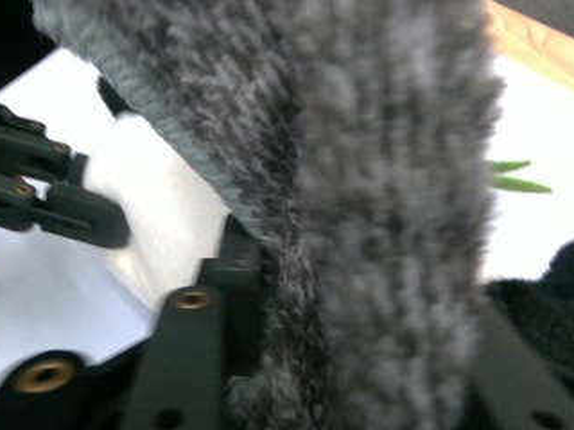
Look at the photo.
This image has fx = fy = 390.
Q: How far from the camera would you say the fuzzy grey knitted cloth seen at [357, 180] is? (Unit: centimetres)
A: ~6.0 centimetres
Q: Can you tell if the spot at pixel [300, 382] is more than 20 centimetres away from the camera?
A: no
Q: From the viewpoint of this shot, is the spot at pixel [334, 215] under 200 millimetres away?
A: yes
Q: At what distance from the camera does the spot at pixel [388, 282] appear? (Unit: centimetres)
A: ~6.2 centimetres
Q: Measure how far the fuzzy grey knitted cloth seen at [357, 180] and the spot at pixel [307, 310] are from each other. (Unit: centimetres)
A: ~3.0 centimetres
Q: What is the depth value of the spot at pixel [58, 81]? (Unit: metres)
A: ~0.348 metres
